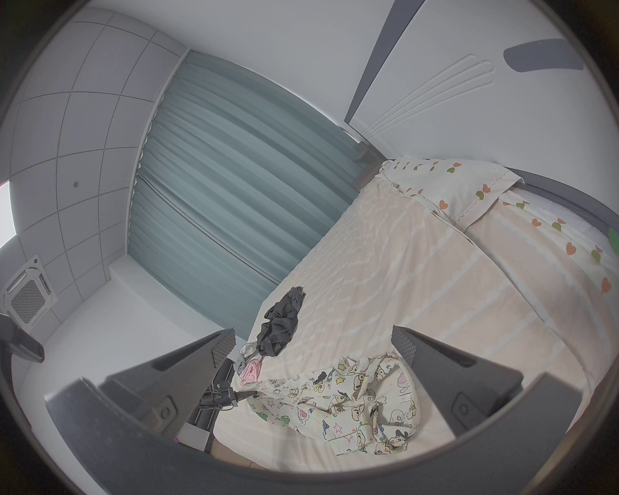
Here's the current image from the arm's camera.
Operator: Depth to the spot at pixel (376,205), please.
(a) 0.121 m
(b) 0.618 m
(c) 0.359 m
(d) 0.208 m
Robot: (b)
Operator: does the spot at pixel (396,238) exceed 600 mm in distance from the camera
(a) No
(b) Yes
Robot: (a)
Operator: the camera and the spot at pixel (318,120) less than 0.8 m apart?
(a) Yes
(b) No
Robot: (b)
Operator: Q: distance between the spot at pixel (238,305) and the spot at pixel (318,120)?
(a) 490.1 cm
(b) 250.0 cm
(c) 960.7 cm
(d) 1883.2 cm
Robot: (b)
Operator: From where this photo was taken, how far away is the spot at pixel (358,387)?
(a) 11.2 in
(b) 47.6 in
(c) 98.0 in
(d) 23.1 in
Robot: (a)
